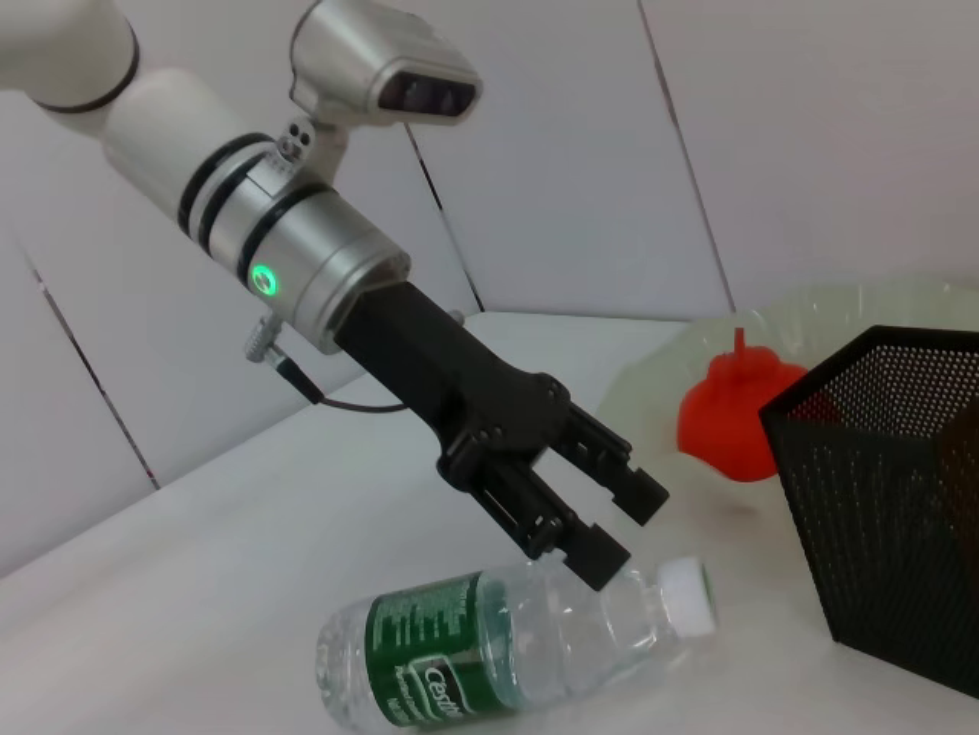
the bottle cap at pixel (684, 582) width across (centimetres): 1.9
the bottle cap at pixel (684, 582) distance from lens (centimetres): 38.5
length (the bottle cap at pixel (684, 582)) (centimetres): 3.1
